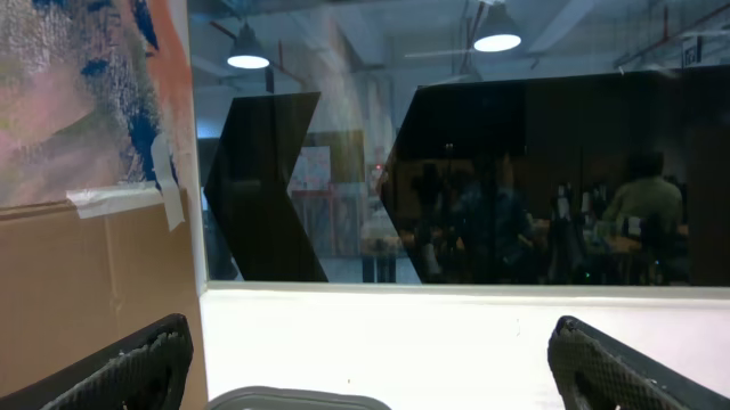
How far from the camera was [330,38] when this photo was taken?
0.750 metres

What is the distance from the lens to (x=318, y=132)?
2.568 feet

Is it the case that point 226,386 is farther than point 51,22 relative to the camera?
Yes

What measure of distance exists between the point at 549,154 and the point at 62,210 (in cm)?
82.1

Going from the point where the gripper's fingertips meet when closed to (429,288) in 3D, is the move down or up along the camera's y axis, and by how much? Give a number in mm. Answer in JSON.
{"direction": "down", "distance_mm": 141}

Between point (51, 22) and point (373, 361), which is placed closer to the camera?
point (51, 22)

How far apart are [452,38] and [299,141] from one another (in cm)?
37.0

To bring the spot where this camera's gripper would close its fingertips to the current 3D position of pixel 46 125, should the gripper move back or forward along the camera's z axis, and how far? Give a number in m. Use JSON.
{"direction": "forward", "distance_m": 0.422}

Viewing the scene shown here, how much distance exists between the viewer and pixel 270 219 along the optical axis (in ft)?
2.727

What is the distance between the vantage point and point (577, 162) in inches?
27.85

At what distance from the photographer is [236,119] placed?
31.97 inches

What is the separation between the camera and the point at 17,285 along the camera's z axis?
0.473 meters

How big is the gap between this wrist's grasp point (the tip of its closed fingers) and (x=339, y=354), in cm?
77.0

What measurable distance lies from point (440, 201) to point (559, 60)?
34.3 centimetres

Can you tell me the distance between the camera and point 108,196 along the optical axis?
0.608 meters

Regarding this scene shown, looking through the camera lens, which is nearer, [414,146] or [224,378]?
[414,146]

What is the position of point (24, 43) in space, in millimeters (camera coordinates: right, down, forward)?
(-460, -217, 493)

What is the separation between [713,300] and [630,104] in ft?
1.302

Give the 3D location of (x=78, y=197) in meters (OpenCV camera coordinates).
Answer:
(-0.439, -0.012, 0.556)

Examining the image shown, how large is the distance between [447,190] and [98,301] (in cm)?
64.1

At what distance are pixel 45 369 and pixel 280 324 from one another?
0.407 m

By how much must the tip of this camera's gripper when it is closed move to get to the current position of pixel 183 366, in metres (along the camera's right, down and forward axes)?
(-0.048, 0.009, 0.002)

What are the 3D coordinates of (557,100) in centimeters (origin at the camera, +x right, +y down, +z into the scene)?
(36.0, -19.9, 69.9)

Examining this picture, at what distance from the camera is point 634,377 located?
6.6cm

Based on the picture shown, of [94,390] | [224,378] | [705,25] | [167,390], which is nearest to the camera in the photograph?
[94,390]

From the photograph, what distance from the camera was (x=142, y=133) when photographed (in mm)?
687

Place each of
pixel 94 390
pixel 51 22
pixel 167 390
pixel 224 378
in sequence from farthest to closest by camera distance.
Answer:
1. pixel 224 378
2. pixel 51 22
3. pixel 167 390
4. pixel 94 390
